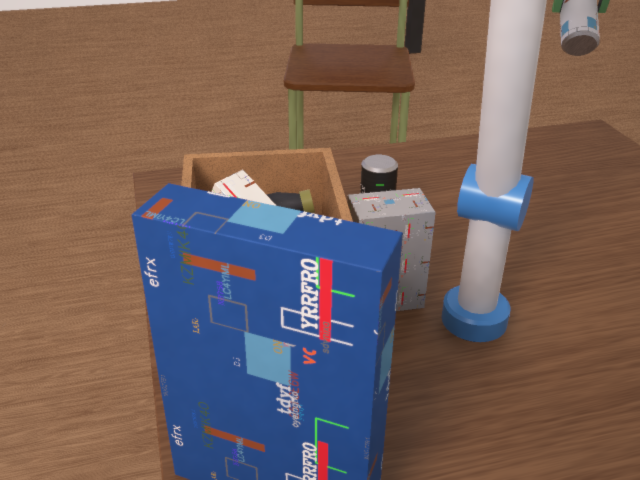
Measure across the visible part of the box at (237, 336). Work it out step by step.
Actual span ~ 20.7 cm
Edge pixels: (151, 329), (391, 350)
Span in the image = sqrt((391 - 151)**2 + (350 - 329)**2) = 241 px
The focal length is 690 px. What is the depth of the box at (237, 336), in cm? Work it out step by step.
Depth = focal length * actual span / span in the image = 690 * 20.7 / 241 = 59.3 cm
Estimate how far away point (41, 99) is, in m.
3.32
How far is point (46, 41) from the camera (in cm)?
406.3
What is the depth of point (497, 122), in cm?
70.2
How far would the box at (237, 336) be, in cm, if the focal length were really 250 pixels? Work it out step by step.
Depth = focal length * actual span / span in the image = 250 * 20.7 / 241 = 21.5 cm
